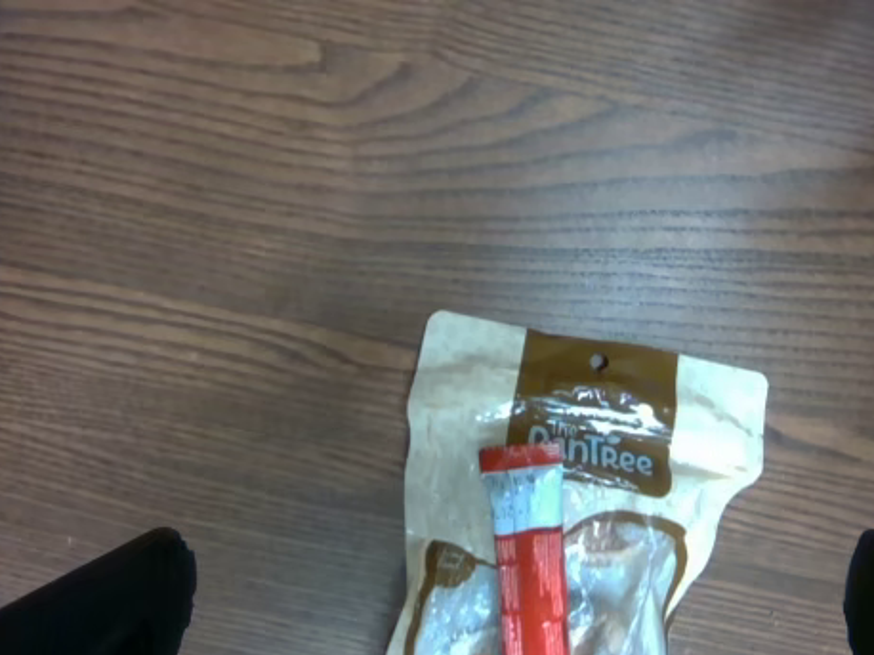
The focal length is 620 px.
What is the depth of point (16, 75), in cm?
26.5
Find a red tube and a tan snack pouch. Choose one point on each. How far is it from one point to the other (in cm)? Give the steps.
Red tube: pixel (523, 470), depth ≈ 25.0 cm
Tan snack pouch: pixel (651, 413), depth ≈ 26.6 cm
Gap in the image plane ≈ 5.9 cm
Depth gap = 26.6 − 25.0 = 1.6 cm
Straight-line distance = √(gap in the image plane² + depth gap²) = √(5.9² + 1.6²) = 6.1 cm
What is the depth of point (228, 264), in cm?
27.2
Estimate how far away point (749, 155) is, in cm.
27.4
